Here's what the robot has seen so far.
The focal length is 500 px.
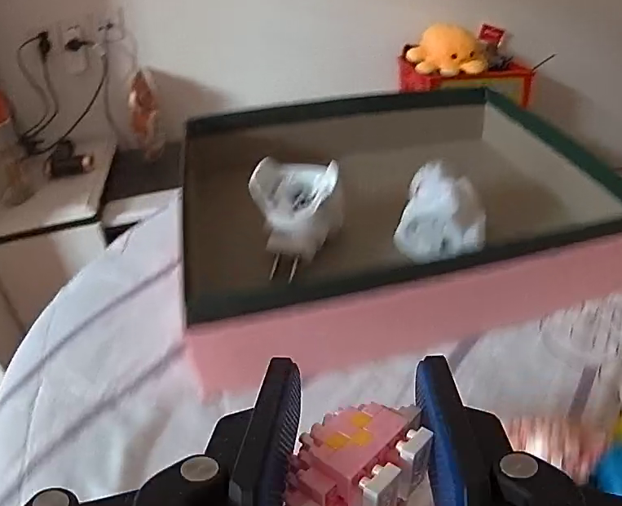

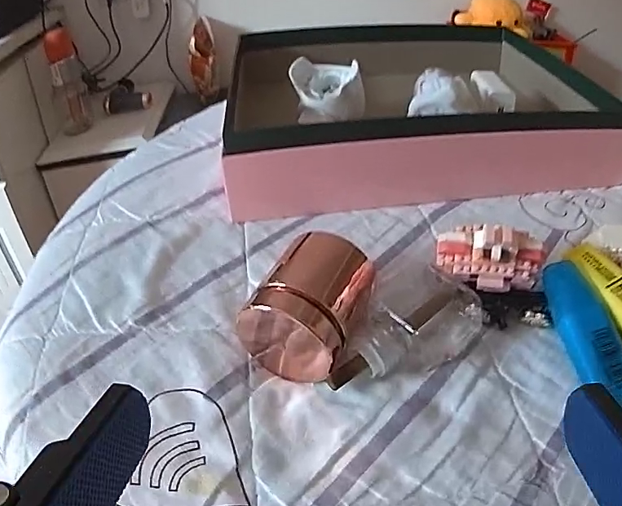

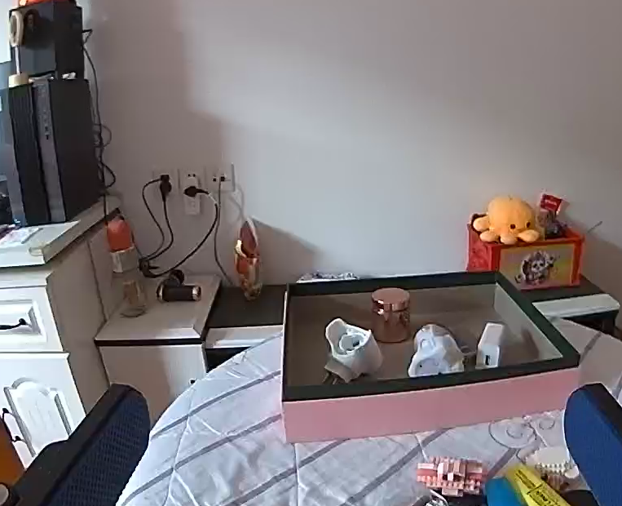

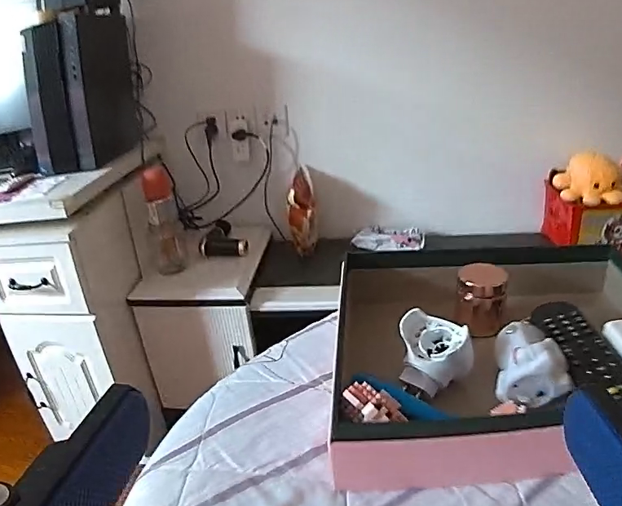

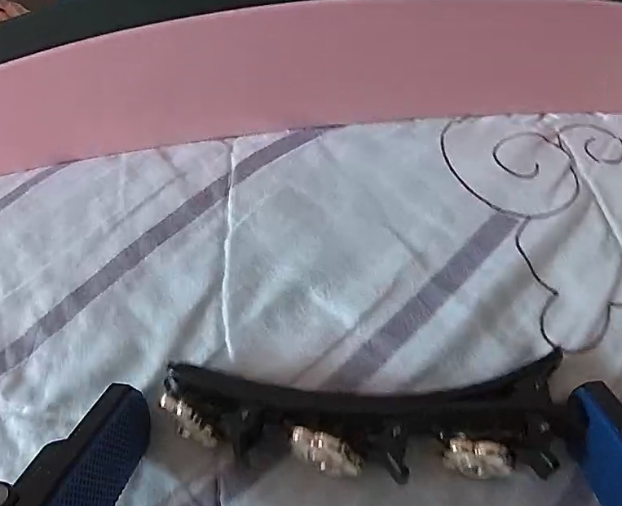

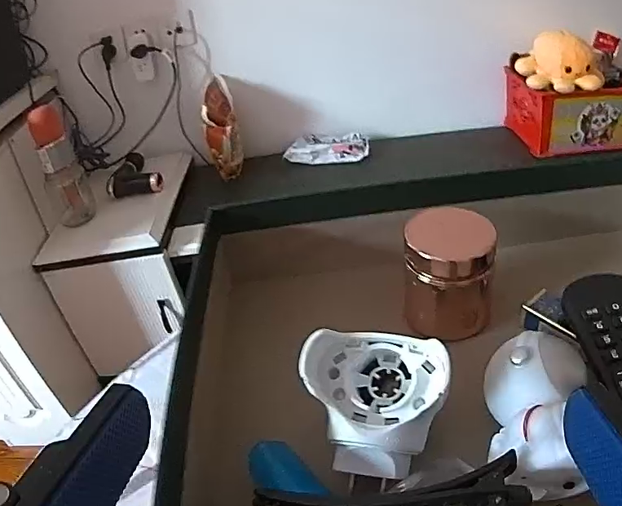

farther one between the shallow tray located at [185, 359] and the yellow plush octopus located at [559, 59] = the yellow plush octopus
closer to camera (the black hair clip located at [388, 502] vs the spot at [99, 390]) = the black hair clip located at [388, 502]
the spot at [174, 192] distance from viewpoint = 104.4 cm
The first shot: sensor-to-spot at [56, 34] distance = 106.8 cm
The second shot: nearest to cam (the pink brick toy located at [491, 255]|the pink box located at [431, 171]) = the pink brick toy
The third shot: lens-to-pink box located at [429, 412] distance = 42.2 cm
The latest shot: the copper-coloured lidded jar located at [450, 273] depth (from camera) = 22.1 cm
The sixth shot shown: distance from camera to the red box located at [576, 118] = 96.9 cm
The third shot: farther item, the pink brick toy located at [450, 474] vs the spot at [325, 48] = the spot at [325, 48]
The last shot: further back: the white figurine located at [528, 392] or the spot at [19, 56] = the spot at [19, 56]
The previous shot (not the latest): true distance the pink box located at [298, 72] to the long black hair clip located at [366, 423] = 10.0 cm
